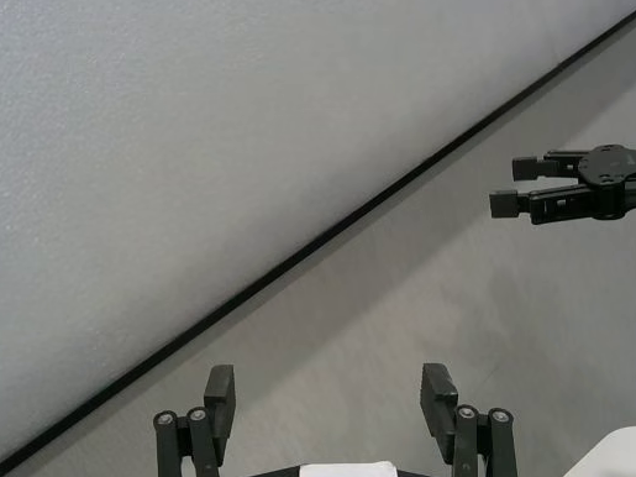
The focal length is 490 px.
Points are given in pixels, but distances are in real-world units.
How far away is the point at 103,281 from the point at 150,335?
0.229ft

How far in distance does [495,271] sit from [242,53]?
17.63 inches

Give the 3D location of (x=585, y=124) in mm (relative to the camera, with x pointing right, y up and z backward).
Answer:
(396, 169, -727)

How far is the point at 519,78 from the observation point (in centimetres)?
63.4

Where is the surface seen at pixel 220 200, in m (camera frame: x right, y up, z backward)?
(-0.097, 0.037, -0.478)

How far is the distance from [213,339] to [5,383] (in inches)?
7.62

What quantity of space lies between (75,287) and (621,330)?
2.761ft

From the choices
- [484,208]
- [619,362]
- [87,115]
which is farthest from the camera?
[619,362]

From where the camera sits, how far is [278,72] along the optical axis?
1.591 ft

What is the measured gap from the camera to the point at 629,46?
2.451 feet

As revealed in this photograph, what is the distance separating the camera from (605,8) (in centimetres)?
68.6

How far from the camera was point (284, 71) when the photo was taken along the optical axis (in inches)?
19.19

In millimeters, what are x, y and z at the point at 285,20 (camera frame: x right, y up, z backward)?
(-32, 217, -478)

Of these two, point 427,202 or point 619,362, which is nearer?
point 427,202

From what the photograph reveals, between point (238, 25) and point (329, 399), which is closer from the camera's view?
point (238, 25)

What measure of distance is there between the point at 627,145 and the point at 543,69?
0.236 m

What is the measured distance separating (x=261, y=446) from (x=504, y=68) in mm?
549

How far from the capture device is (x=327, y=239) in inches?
20.95

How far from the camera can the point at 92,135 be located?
0.415m

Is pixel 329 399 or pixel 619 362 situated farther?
pixel 619 362

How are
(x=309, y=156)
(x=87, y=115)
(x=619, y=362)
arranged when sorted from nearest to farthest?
(x=87, y=115), (x=309, y=156), (x=619, y=362)

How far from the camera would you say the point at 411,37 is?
1.804 ft

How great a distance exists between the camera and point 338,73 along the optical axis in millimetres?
516
